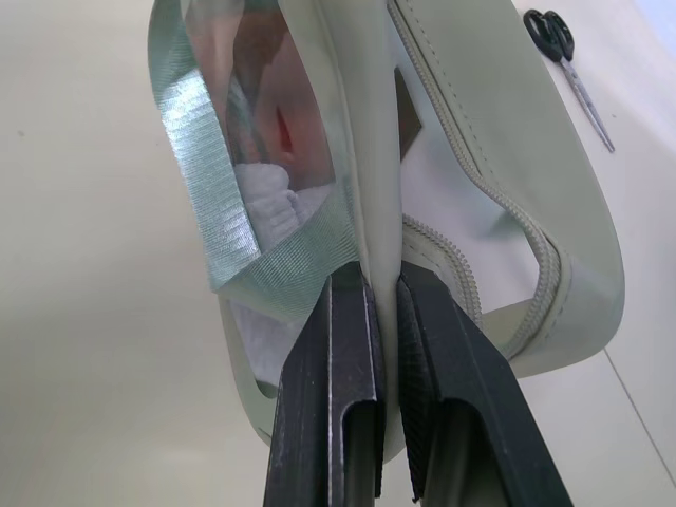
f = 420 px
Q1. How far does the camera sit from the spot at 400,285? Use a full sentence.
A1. From the viewpoint of this photo, the spot at 400,285 is 77 mm away.

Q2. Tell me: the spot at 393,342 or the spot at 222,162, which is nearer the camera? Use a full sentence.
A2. Measured from the camera, the closer of the spot at 393,342 and the spot at 222,162 is the spot at 393,342.

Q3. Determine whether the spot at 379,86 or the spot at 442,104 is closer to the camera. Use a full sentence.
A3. Comparing how far the spot at 379,86 and the spot at 442,104 are from the camera, the nearer is the spot at 379,86.

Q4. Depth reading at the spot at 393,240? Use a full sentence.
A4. The estimated depth of the spot at 393,240 from the camera is 80 mm.

